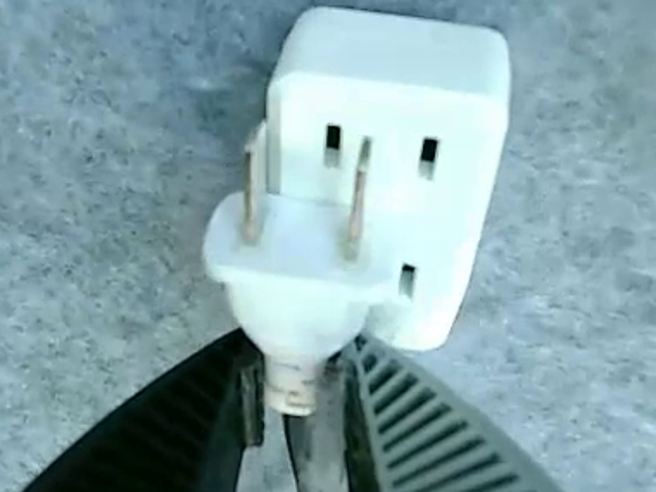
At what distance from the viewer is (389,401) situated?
108mm

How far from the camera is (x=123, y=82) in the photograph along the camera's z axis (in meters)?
0.120

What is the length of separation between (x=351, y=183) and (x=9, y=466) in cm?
13.9

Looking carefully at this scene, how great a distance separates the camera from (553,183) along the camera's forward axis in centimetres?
11.6

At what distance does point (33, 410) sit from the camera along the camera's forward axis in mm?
180

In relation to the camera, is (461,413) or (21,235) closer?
(461,413)

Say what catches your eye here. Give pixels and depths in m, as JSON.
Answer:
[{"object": "white two-prong plug", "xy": [289, 278], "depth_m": 0.105}, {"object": "white socket block", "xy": [425, 85], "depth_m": 0.099}]

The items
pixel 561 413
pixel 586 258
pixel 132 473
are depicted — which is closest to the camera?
pixel 132 473

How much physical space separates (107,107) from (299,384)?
0.175ft

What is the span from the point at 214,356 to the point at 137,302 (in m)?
0.035

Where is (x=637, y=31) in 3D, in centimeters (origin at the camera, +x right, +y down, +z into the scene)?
(3.9, -2.7, 9.9)

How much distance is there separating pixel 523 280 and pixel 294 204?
1.66 inches

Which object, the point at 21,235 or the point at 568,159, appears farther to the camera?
the point at 21,235

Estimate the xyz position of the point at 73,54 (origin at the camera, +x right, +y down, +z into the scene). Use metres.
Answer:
(-0.039, -0.029, 0.118)

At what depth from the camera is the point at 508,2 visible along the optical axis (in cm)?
10.1

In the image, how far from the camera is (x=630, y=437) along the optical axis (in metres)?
0.144

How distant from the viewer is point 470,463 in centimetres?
9.6

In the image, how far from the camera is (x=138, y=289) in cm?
14.8
